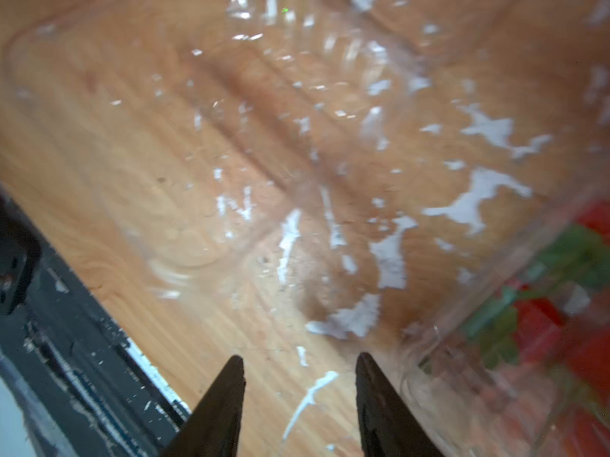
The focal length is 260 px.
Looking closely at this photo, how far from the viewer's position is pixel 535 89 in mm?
94

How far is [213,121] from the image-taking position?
136 mm

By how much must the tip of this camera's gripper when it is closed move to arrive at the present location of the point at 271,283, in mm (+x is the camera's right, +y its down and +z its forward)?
(-17, -23, 38)

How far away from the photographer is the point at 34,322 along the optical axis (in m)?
0.200

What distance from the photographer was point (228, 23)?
0.421 feet

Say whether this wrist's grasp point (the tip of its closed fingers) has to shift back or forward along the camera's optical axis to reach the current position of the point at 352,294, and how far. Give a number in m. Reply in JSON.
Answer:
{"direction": "forward", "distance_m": 0.026}

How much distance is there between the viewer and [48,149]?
178mm

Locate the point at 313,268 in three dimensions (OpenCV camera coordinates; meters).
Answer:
(0.004, 0.018, 0.126)

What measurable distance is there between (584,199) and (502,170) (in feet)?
0.091

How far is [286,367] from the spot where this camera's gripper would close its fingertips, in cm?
4.5

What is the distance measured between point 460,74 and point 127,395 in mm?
258

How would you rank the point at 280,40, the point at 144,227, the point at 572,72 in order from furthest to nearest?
the point at 144,227, the point at 280,40, the point at 572,72

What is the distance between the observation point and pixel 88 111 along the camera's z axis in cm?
16.3

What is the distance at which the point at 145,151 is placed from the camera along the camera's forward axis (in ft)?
0.498

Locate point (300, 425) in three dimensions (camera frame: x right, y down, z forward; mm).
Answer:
(-3, 97, 136)

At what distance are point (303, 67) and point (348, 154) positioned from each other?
4.4cm

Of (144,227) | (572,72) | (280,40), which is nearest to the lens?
(572,72)

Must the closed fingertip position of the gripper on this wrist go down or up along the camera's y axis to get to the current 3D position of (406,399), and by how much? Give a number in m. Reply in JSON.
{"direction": "down", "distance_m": 0.023}

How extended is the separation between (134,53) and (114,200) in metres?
0.083

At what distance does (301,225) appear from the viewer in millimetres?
126

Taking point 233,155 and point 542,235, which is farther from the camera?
point 233,155

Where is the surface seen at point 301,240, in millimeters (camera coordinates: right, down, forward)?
(-2, 6, 127)

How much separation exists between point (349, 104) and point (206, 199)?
8.8 centimetres

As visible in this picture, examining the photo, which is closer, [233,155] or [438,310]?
[438,310]

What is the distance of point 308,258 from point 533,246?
9.0 cm

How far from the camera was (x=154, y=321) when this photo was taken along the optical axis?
0.162 meters

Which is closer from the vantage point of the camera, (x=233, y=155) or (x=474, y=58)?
(x=474, y=58)
